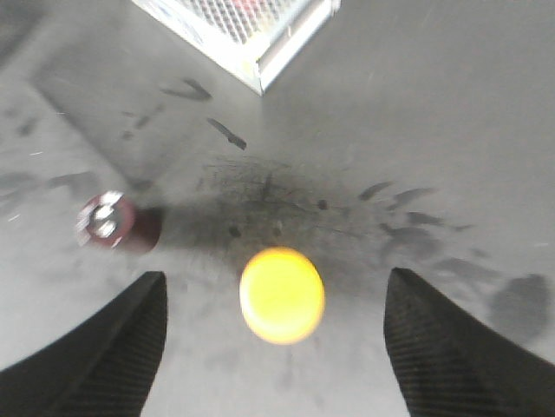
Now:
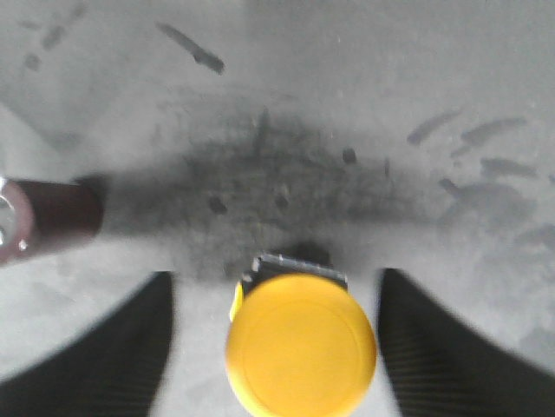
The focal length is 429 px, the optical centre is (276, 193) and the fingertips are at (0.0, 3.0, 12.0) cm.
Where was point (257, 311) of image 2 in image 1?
[258, 269]
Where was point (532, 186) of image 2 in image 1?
[441, 231]
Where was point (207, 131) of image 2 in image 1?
[232, 184]
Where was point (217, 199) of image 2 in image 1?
[235, 227]
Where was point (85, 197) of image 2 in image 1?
[152, 219]
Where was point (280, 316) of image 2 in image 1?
[271, 271]
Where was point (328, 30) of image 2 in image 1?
[312, 128]
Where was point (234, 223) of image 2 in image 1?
[245, 244]
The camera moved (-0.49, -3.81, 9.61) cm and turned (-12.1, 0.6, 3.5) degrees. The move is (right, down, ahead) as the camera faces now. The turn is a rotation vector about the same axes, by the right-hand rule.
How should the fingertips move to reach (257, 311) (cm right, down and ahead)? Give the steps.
Same point in image 1: (258, 269)
Lens distortion: small
Corrected for the turn = (258, 269) rotated by (12.1, -0.6, -3.5) degrees = (256, 179)
Parallax in y = 179 - 311 = -132 px
Pixels from centre = 179 - 193 = -14 px
Depth = (focal length * move down - pixels from centre * move ahead) / parallax = (429 * (-3.81) - (-14) * 9.61) / (-132) = (-1634.49 - (-134.54)) / (-132) = -1499.95 / (-132) = 11.4 cm
Right of the camera = (x - centre x) * depth / focal length = (257 - 276) * 11.4 / 429 = -0.5 cm
Down from the camera = (y - centre y) * depth / focal length = (311 - 193) * 11.4 / 429 = 3.1 cm
From the fingertips = (right, down, depth) - fingertips = (-0.5, 3.1, 11.4) - (0.0, 3.0, 12.0) = (-0.5, 0.1, -0.6) cm
Would the fingertips close on that exact spot? yes
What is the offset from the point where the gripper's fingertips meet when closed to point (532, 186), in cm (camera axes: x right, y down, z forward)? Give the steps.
Same point in image 1: (441, 231)
Lens distortion: small
Corrected for the turn = (441, 231) rotated by (12.1, -0.6, -3.5) degrees = (436, 130)
Parallax in x = 436 - 532 = -96 px
Pixels from centre = 436 - 276 = 160 px
Depth = (focal length * move right - pixels from centre * move ahead) / parallax = (429 * (-0.49) - 160 * 9.61) / (-96) = (-210.21 - 1537.6) / (-96) = -1747.81 / (-96) = 18.2 cm
Right of the camera = (x - centre x) * depth / focal length = (532 - 276) * 18.2 / 429 = 10.9 cm
Down from the camera = (y - centre y) * depth / focal length = (186 - 193) * 18.2 / 429 = -0.3 cm
From the fingertips = (right, down, depth) - fingertips = (10.9, -0.3, 18.2) - (0.0, 3.0, 12.0) = (10.9, -3.3, 6.2) cm
Would the fingertips close on that exact spot? no
